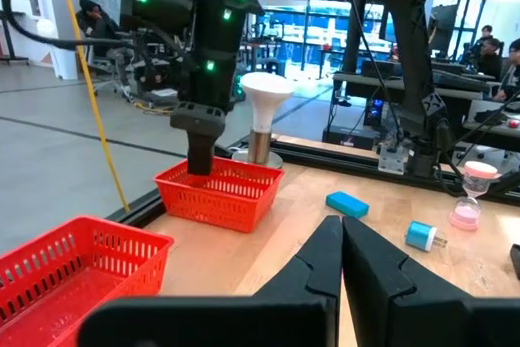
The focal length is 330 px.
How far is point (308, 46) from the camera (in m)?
4.051
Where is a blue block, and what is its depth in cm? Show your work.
Position in the image: (341, 201)
Edge pixels: (328, 195), (366, 214)
Size in the image = sqrt((366 - 328)^2 + (214 - 195)^2) = 42 px
Physical size ≈ 6.7 cm
Distance from the camera = focal length * physical size / size in the image = 330 * 6.7 / 42 = 52.6 cm
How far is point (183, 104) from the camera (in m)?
0.368
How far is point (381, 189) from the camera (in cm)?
60.0
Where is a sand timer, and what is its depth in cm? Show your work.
Position in the image: (481, 172)
Edge pixels: (463, 228), (483, 163)
Size in the image = sqrt((483 - 463)^2 + (228 - 163)^2) = 68 px
Physical size ≈ 10.3 cm
Distance from the camera = focal length * physical size / size in the image = 330 * 10.3 / 68 = 50.0 cm
